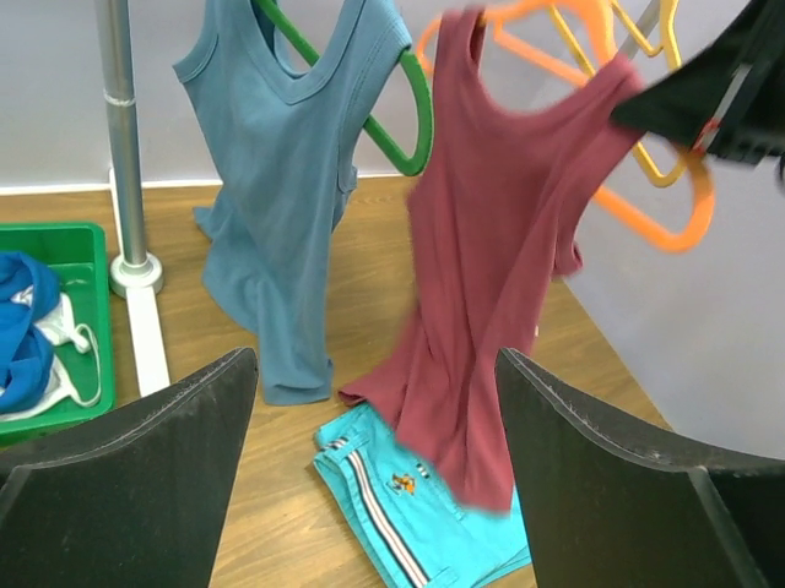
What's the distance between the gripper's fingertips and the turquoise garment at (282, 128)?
335mm
